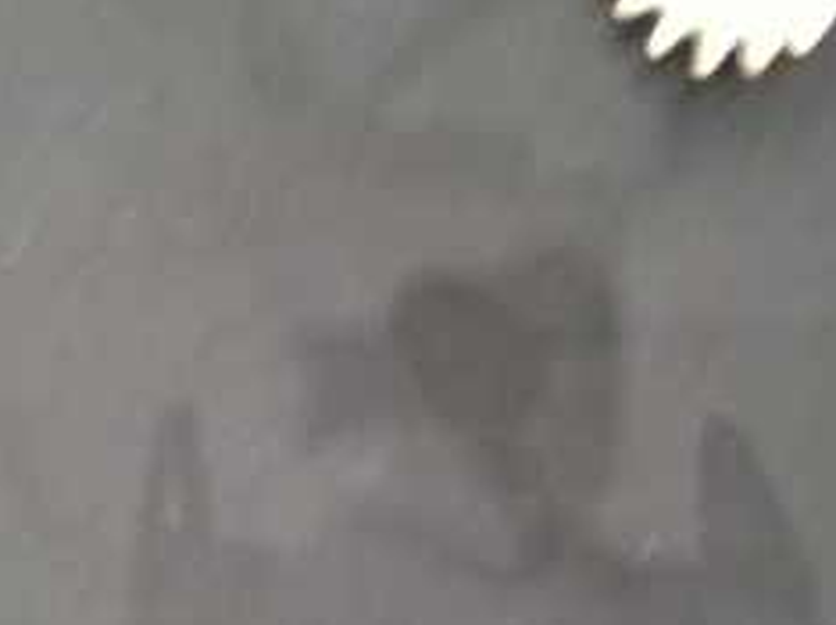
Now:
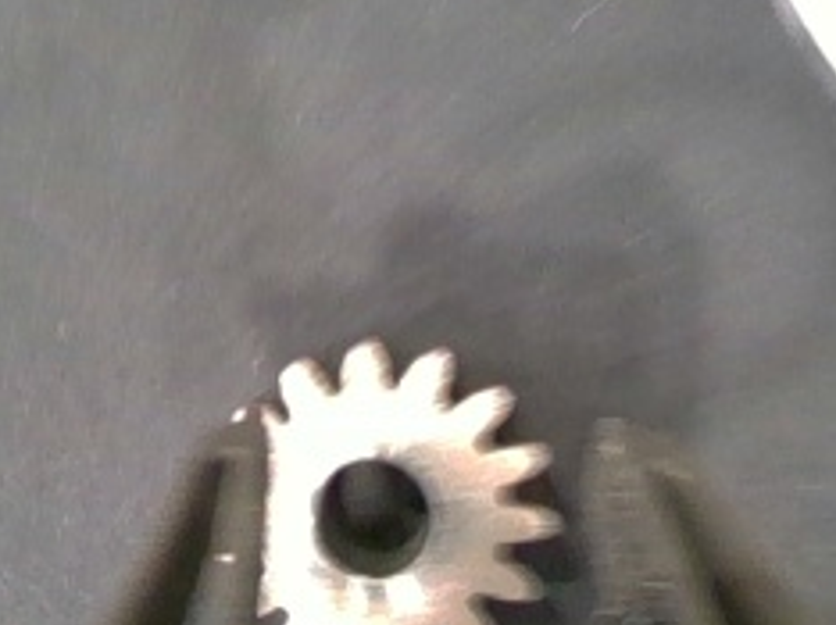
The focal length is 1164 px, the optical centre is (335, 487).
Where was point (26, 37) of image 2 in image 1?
out of view
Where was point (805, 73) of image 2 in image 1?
out of view
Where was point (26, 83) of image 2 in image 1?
out of view
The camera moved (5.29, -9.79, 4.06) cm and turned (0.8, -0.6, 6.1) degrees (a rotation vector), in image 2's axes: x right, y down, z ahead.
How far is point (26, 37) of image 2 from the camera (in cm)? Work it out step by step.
Same point in image 1: out of view, so can't triangulate
Depth ≈ 16.5 cm
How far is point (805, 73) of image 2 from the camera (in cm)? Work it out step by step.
Same point in image 1: out of view, so can't triangulate
Depth ≈ 15.9 cm
